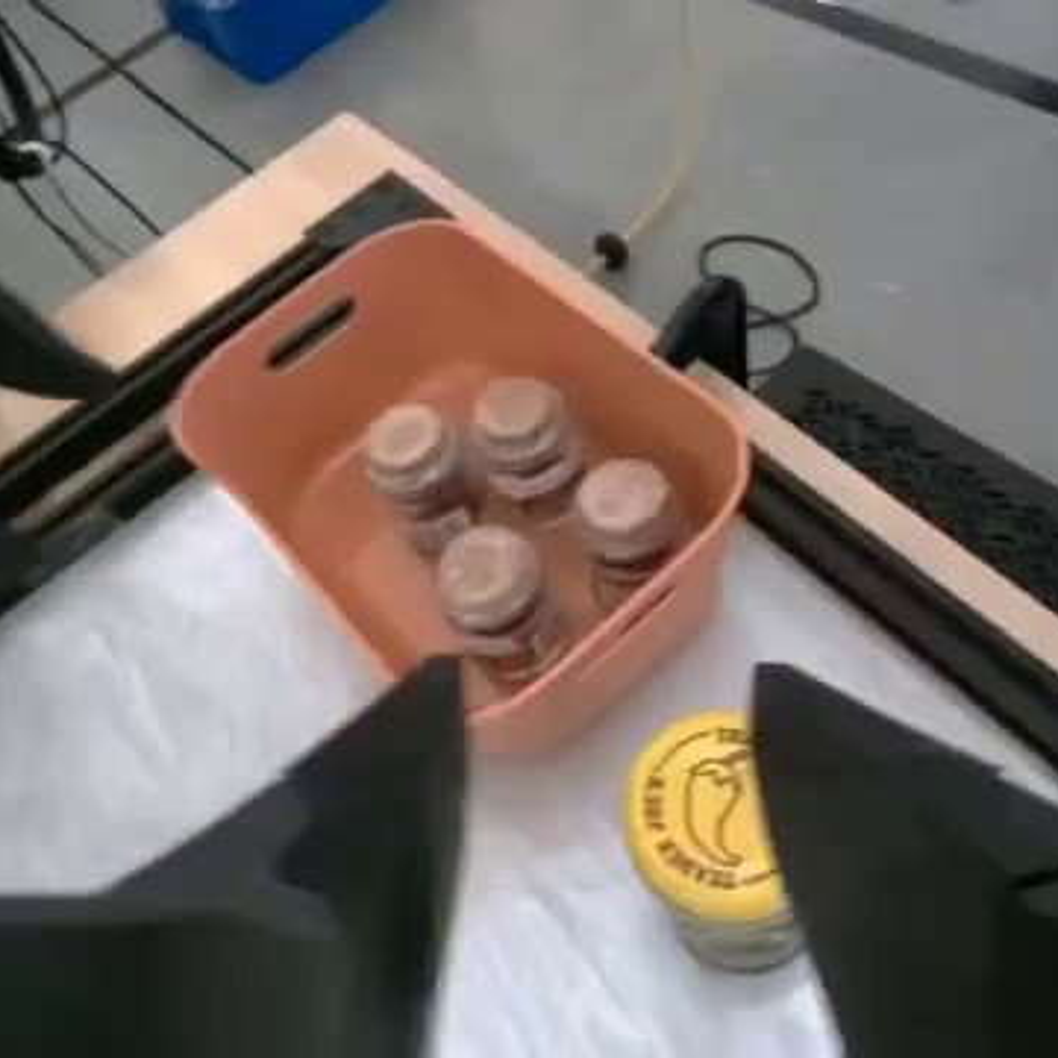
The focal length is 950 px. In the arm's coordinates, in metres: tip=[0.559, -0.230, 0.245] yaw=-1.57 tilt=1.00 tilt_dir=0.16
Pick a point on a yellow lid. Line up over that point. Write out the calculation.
Yellow lid: at (697, 833)
Where the gripper would land: (711, 941)
Offset right in the picture ≈ 0.000 m
Offset up in the picture ≈ 0.022 m
Picture right, in the arm's axes = (cos(yaw), sin(yaw)) = (cos(-1.57), sin(-1.57)) = (0.001, -1.000)
Picture up, in the arm's axes = (-sin(yaw), cos(yaw)) = (1.000, 0.001)
Move = offset right * picture right + offset up * picture up = 0.000 * (0.001, -1.000) + 0.022 * (1.000, 0.001) = (0.022, 0.000) m
Goal = tip + move = (0.559, -0.230) + (0.022, 0.000) = (0.581, -0.230) m
Length of the move = sqrt(0.022^2 + 0.000^2) = 0.022 m
Lined up before the move (within 0.02 m)? 0.022 >= 0.02, so no
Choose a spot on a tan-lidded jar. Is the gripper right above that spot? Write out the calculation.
Tan-lidded jar: at (489, 574)
Where the gripper would land: (711, 941)
Offset right in the picture ≈ -0.065 m
Offset up in the picture ≈ 0.128 m
Picture right, in the arm's axes = (cos(yaw), sin(yaw)) = (cos(-1.57), sin(-1.57)) = (0.001, -1.000)
Picture up, in the arm's axes = (-sin(yaw), cos(yaw)) = (1.000, 0.001)
Move = offset right * picture right + offset up * picture up = -0.065 * (0.001, -1.000) + 0.128 * (1.000, 0.001) = (0.128, 0.065) m
Goal = tip + move = (0.559, -0.230) + (0.128, 0.065) = (0.687, -0.165) m
Length of the move = sqrt(0.128^2 + 0.065^2) = 0.144 m
Lined up (within 0.02 m)? 0.144 >= 0.02, so no
